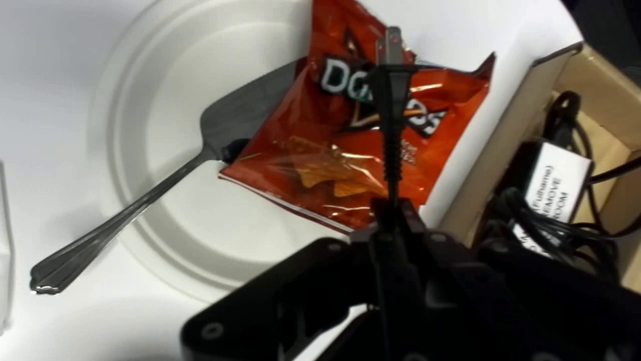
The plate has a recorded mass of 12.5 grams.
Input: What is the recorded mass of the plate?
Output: The recorded mass of the plate is 12.5 grams.
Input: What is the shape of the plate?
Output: The plate is round.
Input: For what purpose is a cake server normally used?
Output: A cake server is normally used for lifting and serving slices of cake or pie.
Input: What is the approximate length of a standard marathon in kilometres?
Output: A standard marathon is approximately 42.2 kilometres long.
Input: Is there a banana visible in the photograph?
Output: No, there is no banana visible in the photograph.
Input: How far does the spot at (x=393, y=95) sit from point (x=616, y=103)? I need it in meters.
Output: 0.218 meters.
